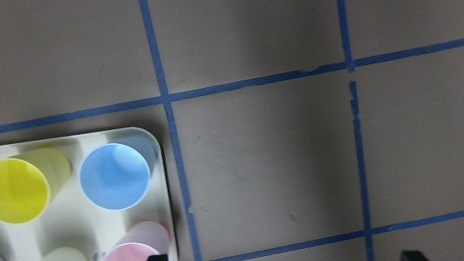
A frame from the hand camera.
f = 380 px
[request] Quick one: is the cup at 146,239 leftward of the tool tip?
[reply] yes
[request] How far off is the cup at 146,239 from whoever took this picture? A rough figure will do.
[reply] 45 cm
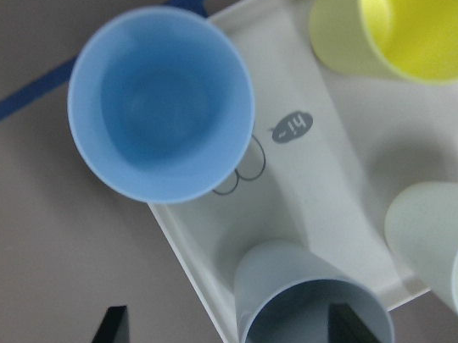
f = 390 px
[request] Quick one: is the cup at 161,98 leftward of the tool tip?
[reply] yes
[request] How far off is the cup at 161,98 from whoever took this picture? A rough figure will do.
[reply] 23 cm
